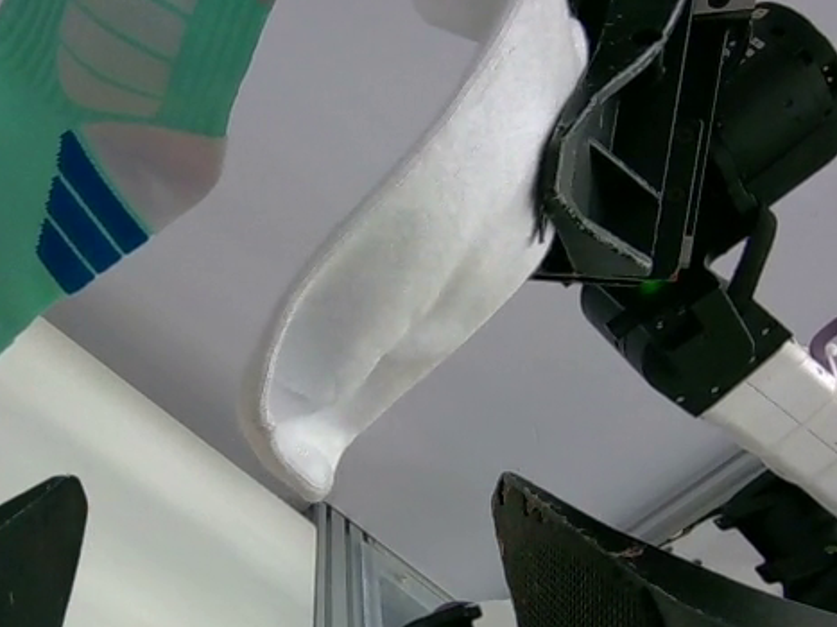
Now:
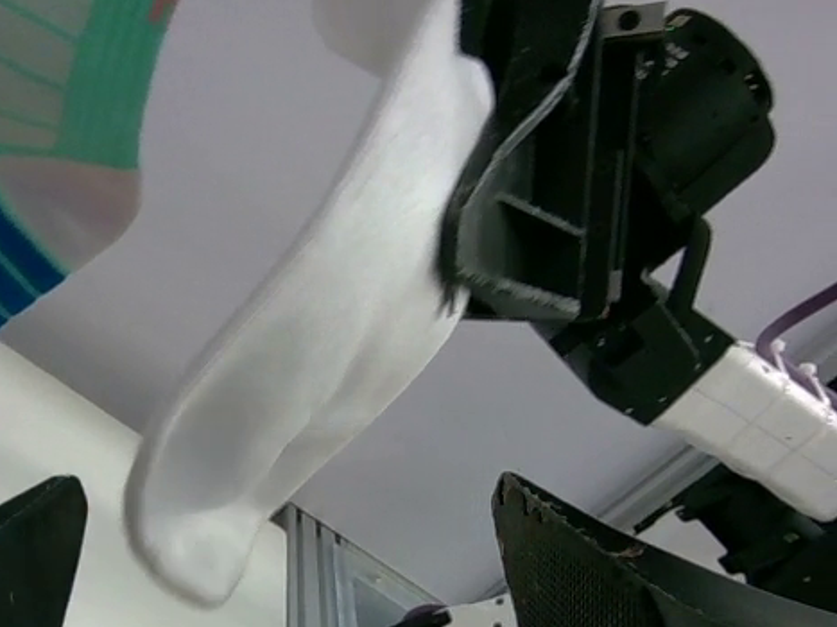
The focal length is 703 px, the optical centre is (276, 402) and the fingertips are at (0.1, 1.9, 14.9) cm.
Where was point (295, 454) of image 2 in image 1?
[388, 369]
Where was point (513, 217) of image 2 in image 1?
[599, 167]
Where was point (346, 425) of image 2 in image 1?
[434, 348]
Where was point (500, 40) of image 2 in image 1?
[595, 7]
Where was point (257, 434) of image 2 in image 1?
[361, 334]
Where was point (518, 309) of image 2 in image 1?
[594, 257]
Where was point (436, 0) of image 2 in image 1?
out of view
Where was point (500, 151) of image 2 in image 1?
[596, 97]
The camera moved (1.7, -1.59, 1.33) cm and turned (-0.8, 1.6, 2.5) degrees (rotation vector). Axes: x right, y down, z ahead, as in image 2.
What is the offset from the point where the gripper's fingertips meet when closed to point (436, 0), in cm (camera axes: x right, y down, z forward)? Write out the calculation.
In image 1: out of view, so can't triangulate
Depth by eye ≈ 13.2 cm
Right of the camera = (x - centre x) × depth / focal length = (436 - 276) × 13.2 / 703 = 3.0 cm
Down from the camera = (y - centre y) × depth / focal length = (0 - 402) × 13.2 / 703 = -7.5 cm
Offset = (right, down, depth) - fingertips = (3.0, -7.5, 13.2) - (0.1, 1.9, 14.9) = (2.9, -9.4, -1.7) cm
Between the fingers? no
